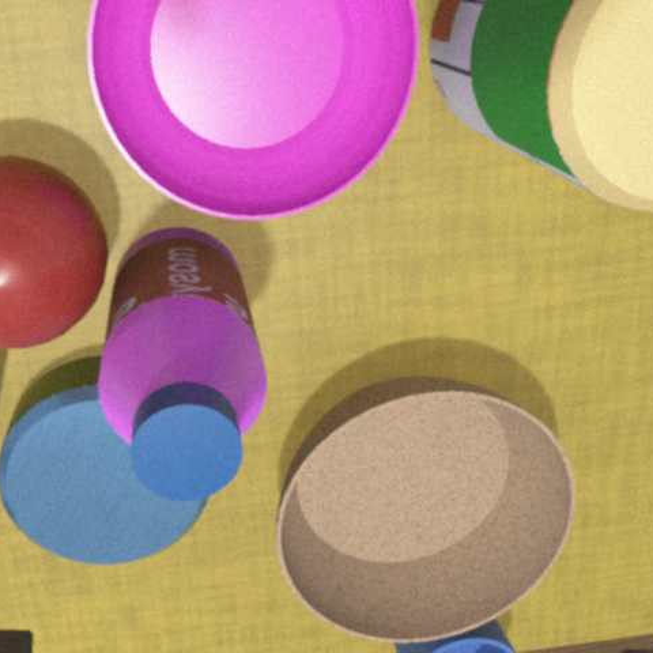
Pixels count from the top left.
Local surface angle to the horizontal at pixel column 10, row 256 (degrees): 22
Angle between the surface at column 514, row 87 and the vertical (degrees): 0
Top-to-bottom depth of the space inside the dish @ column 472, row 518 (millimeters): 37
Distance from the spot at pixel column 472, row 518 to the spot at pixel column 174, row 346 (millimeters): 217
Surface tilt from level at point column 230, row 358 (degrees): 62
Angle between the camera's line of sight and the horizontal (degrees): 64
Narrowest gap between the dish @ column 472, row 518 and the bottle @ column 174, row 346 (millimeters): 47
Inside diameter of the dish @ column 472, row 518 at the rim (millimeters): 123
